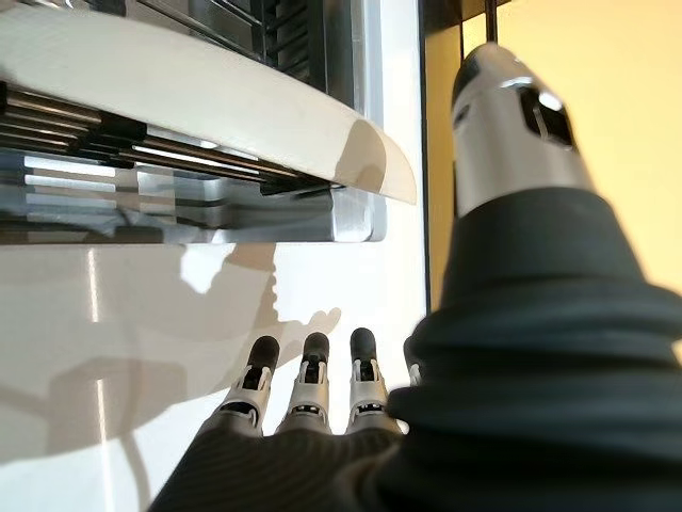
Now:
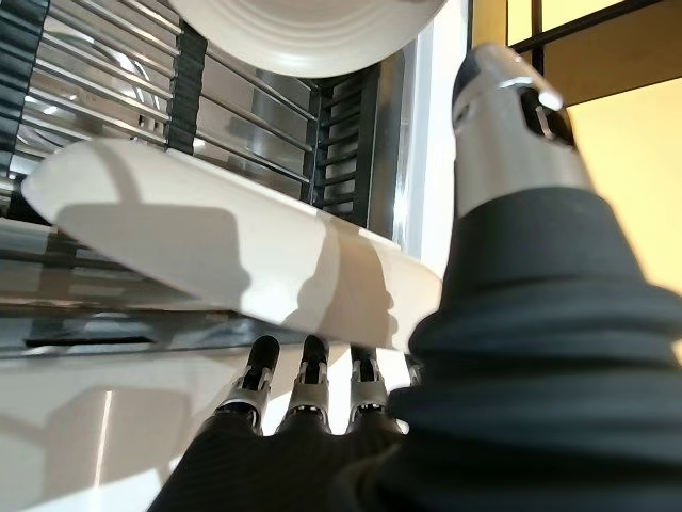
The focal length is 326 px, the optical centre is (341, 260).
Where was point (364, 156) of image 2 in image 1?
[317, 58]
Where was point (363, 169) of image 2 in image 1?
[318, 73]
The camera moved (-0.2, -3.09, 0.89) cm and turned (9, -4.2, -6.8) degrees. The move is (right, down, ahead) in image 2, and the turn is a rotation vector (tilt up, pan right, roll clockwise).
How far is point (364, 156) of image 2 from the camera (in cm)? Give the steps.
In image 1: (317, 58)
Lens distortion: small
With the camera's turn undone = (317, 58) rotated by (-9, 4.2, 6.8) degrees = (361, 123)
Shift in y = 123 - 156 = -33 px
Pixels from centre = 123 - 260 = -137 px
Depth = (focal length × move down - pixels from centre × move ahead) / shift = (326 × (-3.09) - (-137) × 0.89) / (-33) = (-1007.34 - (-121.93)) / (-33) = -885.41 / (-33) = 26.8 cm
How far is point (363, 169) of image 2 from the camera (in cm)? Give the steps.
In image 1: (318, 73)
Lens distortion: small
With the camera's turn undone = (318, 73) rotated by (-9, 4.2, 6.8) degrees = (361, 136)
Shift in y = 136 - 169 = -33 px
Pixels from centre = 136 - 260 = -124 px
Depth = (focal length × move down - pixels from centre × move ahead) / shift = (326 × (-3.09) - (-124) × 0.89) / (-33) = (-1007.34 - (-110.36)) / (-33) = -896.98 / (-33) = 27.2 cm
